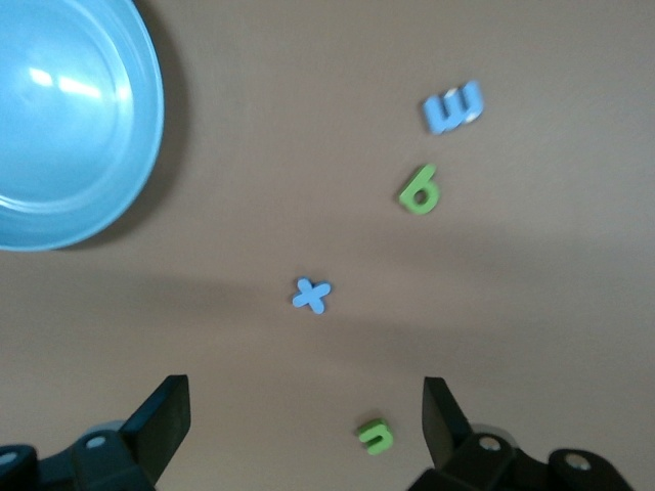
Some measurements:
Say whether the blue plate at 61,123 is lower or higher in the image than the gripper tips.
In the image, the blue plate at 61,123 appears higher than the gripper tips.
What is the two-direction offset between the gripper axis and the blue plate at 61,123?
It's 17.0 centimeters left and 13.8 centimeters up.
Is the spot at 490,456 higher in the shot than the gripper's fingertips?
No.
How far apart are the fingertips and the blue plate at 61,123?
24.5 centimeters, roughly.
